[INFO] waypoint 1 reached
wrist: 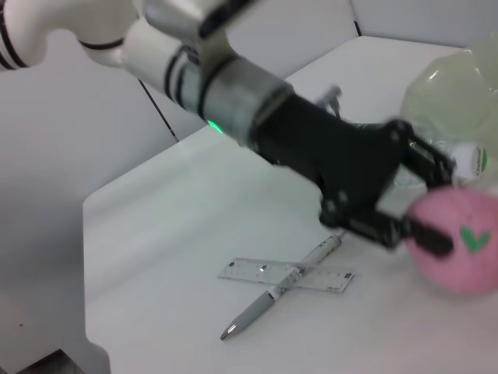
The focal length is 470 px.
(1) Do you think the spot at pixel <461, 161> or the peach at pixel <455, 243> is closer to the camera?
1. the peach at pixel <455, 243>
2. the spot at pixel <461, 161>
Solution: 1
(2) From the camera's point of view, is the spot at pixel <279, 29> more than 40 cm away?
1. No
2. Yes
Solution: 2
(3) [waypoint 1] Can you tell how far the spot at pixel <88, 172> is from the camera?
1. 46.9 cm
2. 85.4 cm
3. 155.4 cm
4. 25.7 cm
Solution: 2
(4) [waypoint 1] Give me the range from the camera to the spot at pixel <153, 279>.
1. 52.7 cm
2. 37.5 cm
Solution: 1
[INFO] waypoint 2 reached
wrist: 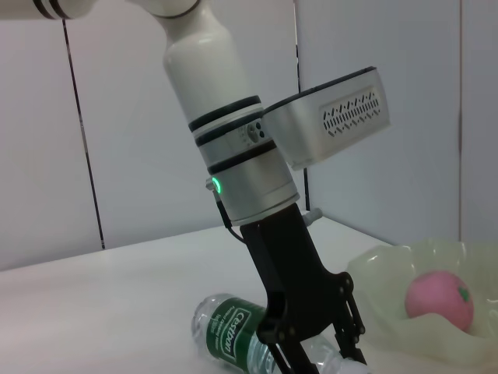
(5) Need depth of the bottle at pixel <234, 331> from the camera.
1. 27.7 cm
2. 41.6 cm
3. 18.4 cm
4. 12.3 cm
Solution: 2
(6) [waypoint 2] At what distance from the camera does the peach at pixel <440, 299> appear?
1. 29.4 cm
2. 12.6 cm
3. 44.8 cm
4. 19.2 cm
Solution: 3
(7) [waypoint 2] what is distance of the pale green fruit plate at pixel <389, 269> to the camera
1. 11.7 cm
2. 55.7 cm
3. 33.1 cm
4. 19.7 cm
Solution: 2
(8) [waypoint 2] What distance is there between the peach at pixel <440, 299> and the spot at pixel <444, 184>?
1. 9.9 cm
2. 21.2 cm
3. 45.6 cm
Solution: 2
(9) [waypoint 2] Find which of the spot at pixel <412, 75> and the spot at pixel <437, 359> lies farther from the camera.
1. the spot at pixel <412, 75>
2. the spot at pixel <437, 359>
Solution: 1
